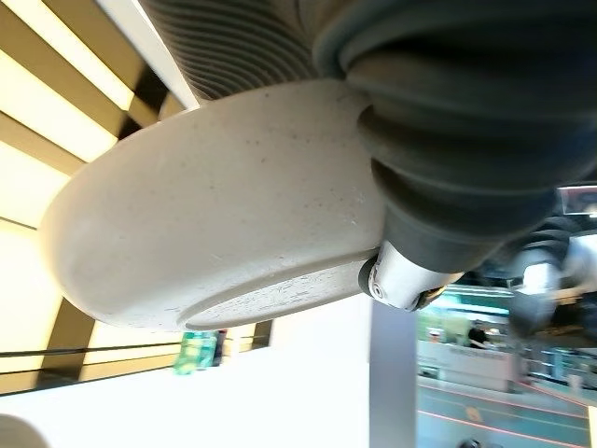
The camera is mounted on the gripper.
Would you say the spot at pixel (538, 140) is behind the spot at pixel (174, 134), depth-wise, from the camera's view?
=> no
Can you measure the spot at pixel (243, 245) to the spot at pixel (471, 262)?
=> 69 mm
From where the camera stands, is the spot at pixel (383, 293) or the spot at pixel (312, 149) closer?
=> the spot at pixel (312, 149)
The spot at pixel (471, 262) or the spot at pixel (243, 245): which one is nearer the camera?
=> the spot at pixel (471, 262)
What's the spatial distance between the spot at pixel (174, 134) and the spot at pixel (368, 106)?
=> 59 mm
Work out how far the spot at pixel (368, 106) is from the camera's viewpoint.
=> 82 mm
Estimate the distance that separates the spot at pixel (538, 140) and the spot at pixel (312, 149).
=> 56 mm
